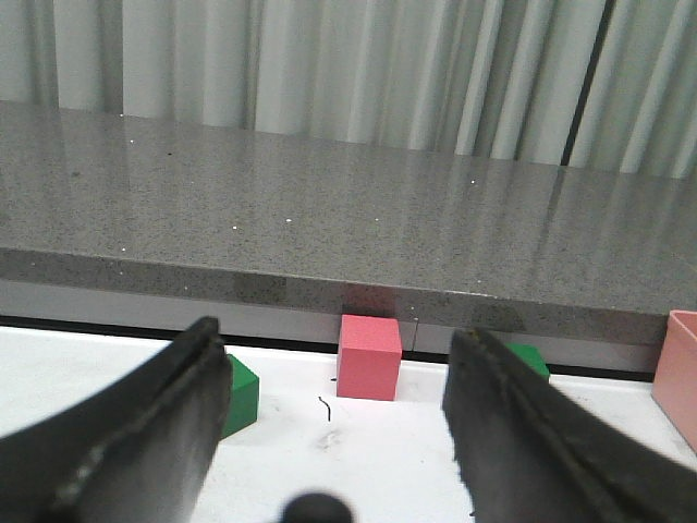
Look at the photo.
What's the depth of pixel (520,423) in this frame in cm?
8.4 cm.
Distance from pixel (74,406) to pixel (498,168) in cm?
108.8 cm.
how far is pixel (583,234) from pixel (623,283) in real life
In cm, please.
15.3 cm.
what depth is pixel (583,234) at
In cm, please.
78.5 cm.
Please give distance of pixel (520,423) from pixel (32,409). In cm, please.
52.2 cm.
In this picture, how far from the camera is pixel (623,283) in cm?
64.5 cm.
